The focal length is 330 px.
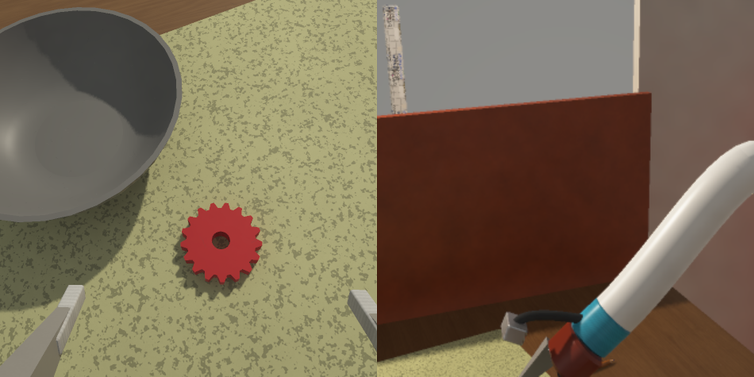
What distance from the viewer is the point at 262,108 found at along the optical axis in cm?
22.3

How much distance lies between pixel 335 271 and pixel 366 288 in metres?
0.02

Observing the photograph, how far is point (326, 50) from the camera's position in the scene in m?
0.24

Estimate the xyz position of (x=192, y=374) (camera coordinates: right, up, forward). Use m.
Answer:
(0.002, -0.091, 0.162)

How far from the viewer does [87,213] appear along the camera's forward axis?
0.20 m

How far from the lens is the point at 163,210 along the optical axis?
0.20 m

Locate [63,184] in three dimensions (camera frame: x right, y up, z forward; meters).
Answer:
(-0.078, 0.002, 0.204)

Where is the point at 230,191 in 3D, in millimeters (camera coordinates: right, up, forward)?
(25, -2, 200)

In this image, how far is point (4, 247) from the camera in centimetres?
19.5

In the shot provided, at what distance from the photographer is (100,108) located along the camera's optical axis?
22.7 cm

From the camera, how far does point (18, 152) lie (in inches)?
8.46

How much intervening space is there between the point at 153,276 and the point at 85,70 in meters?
0.15

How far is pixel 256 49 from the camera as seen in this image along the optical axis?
0.24 meters

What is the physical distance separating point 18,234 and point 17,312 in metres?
0.04

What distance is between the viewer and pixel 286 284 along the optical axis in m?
0.18

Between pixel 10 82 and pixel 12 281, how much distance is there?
130mm

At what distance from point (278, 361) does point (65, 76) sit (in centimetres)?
22.0
